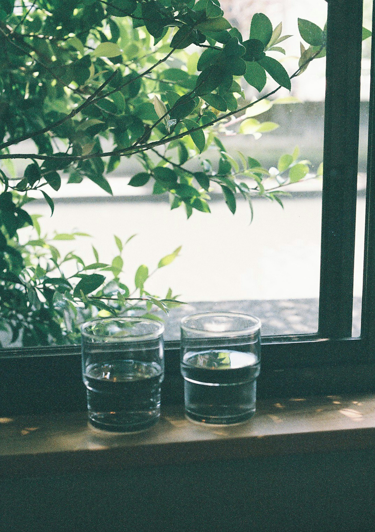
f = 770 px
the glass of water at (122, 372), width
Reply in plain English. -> About 74 mm.
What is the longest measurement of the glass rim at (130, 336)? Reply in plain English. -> That's around 76 mm.
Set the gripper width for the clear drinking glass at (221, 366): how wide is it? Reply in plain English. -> It's about 73 mm across.
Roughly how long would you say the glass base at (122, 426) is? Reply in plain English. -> 58 mm, roughly.
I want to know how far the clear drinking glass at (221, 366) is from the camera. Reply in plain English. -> I'd estimate 710 mm.
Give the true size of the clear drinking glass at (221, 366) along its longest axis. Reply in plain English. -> Around 104 mm, longest side.
